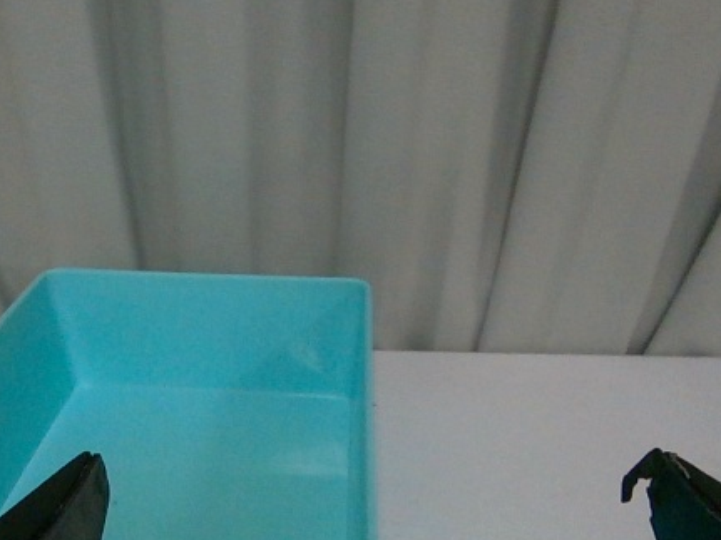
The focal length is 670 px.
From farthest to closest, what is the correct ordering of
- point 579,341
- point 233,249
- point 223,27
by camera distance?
point 579,341 > point 233,249 > point 223,27

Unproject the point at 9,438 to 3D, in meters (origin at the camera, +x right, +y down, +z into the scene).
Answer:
(-0.225, 0.108, 0.403)

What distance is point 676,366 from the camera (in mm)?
594

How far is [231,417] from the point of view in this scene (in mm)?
487

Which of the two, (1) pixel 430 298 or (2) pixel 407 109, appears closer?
(2) pixel 407 109

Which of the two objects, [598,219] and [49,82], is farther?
[598,219]

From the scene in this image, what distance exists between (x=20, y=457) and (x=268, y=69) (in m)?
0.308

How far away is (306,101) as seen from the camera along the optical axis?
477 mm

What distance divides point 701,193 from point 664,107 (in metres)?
0.089

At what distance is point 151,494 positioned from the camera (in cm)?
41.6

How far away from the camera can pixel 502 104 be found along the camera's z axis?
0.491 m

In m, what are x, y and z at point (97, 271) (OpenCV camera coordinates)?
(-0.189, 0.001, 0.468)

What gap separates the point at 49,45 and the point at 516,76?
31.6cm

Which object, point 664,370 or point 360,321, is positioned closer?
point 360,321

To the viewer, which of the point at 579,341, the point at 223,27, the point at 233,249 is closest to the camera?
the point at 223,27

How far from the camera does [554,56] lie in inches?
18.19

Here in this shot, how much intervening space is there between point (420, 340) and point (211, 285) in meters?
0.203

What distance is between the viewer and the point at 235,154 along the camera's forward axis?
0.480 m

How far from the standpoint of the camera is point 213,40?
439 millimetres

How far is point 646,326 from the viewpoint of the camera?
0.593 metres

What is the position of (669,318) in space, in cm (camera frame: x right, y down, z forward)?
(26.1, 4.2, 58.5)

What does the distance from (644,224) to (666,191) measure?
1.14 inches

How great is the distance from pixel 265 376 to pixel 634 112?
1.056 feet
